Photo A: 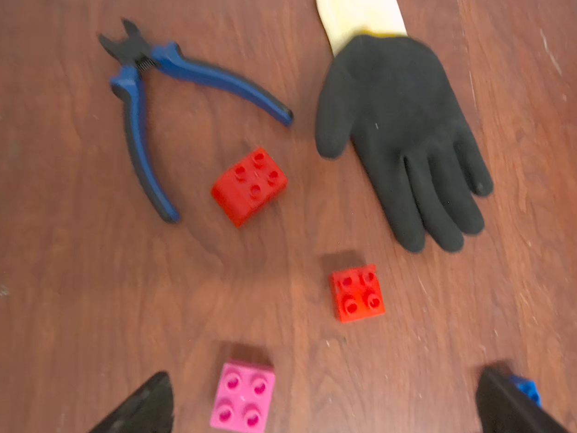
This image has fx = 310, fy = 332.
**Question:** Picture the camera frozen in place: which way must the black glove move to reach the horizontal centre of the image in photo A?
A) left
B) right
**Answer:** A

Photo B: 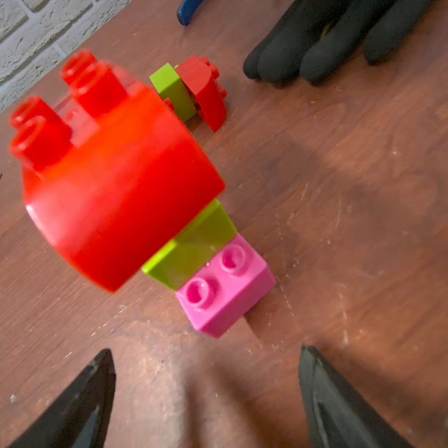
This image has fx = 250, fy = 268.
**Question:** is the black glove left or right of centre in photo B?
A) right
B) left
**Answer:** A

